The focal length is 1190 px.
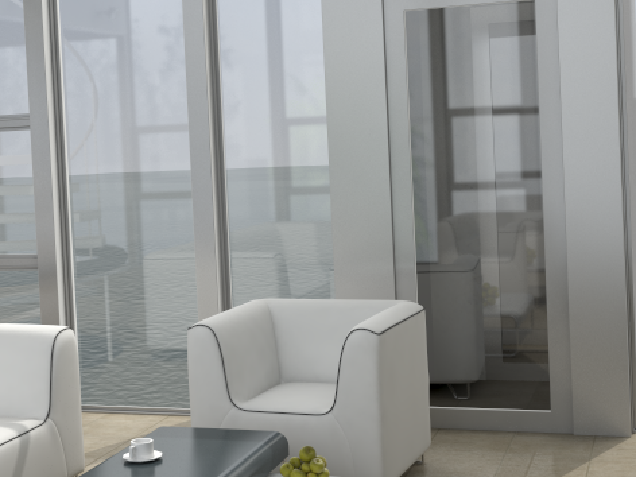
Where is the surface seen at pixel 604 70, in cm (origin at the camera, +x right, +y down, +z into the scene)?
(128, -75, 545)

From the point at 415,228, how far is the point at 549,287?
673 mm

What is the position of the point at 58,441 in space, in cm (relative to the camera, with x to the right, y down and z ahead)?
(-103, 81, 473)

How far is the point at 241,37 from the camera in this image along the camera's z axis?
6015 mm

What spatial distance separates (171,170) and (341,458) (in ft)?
7.05

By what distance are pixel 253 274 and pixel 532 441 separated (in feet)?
5.22

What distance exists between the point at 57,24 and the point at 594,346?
10.5 ft

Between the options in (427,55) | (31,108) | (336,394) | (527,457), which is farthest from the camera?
(31,108)

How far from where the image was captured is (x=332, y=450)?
4.63 metres

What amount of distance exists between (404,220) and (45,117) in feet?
6.54

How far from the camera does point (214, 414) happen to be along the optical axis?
189 inches

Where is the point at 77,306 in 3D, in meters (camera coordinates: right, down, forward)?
(-1.30, 0.37, 6.42)

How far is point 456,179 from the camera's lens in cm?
571

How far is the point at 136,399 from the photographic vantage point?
6373 millimetres

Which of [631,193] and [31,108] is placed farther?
[31,108]

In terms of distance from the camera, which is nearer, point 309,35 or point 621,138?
point 621,138

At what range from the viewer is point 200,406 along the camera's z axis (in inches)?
190

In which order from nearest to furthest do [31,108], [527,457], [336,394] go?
[336,394] < [527,457] < [31,108]

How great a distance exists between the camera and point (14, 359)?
15.6ft

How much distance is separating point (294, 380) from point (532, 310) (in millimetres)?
1219

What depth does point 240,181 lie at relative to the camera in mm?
6093

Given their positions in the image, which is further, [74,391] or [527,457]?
[527,457]

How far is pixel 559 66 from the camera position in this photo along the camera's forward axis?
550cm
